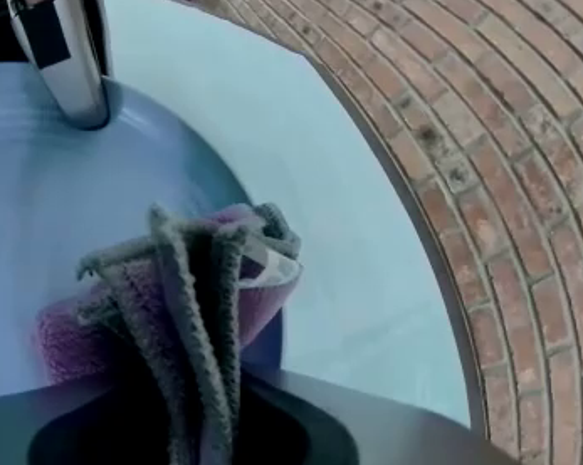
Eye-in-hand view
more remote of the point at (326, 81) and the point at (27, 299) - the point at (326, 81)
depth order the point at (143, 219) vs the point at (247, 111) - farther - the point at (247, 111)
depth at the point at (246, 84) - 29 cm
the point at (397, 304) camera distance - 27 cm
